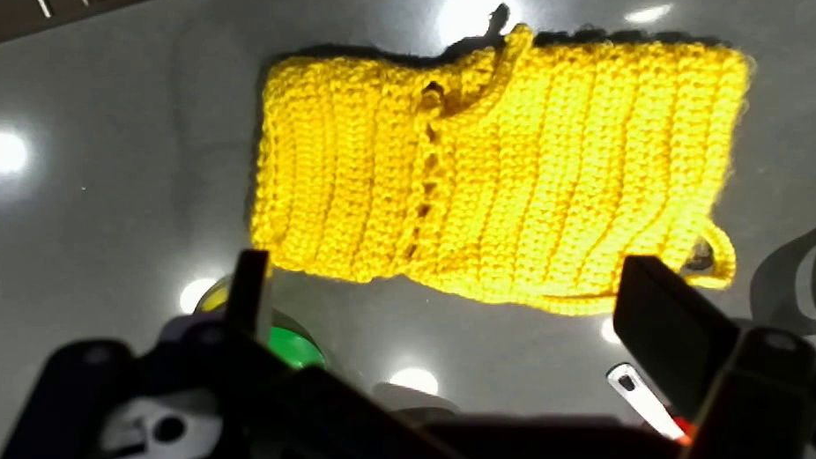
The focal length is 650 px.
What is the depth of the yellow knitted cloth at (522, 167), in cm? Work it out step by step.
Actual span ≈ 27.4 cm
Edge pixels: (261, 142), (721, 187)
Span in pixels = √((721 - 261)² + (187 - 142)²) = 462 px
Distance = focal length · actual span / span in pixels = 650 · 27.4 / 462 = 38.5 cm
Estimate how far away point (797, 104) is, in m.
0.387
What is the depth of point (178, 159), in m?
0.396
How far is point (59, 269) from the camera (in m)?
0.433
